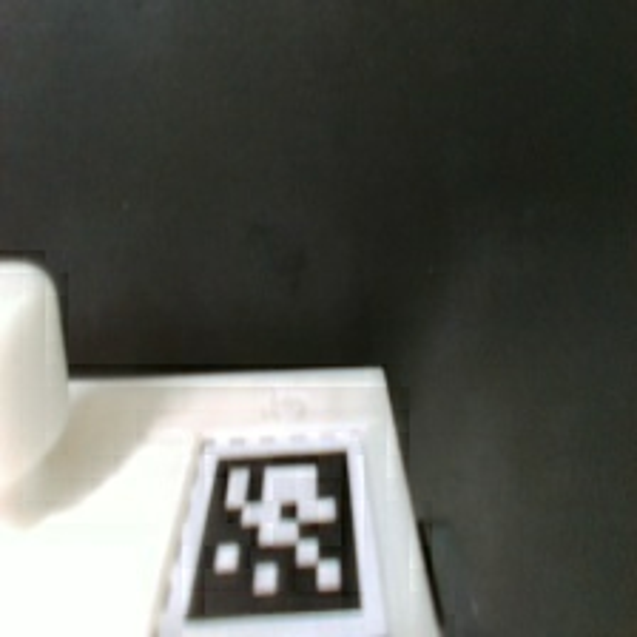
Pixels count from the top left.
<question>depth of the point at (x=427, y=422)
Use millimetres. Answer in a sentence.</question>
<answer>The point at (x=427, y=422) is at a depth of 102 millimetres.</answer>
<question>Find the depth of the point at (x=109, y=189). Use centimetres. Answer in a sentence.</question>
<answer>The z-distance from the camera to the point at (x=109, y=189) is 8.9 centimetres.</answer>
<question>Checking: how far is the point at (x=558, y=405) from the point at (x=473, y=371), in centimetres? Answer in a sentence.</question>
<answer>As the crow flies, the point at (x=558, y=405) to the point at (x=473, y=371) is 2.1 centimetres.</answer>
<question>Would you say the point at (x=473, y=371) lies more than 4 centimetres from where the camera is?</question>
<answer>Yep.</answer>
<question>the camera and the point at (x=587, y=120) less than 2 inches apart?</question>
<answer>Nope.</answer>
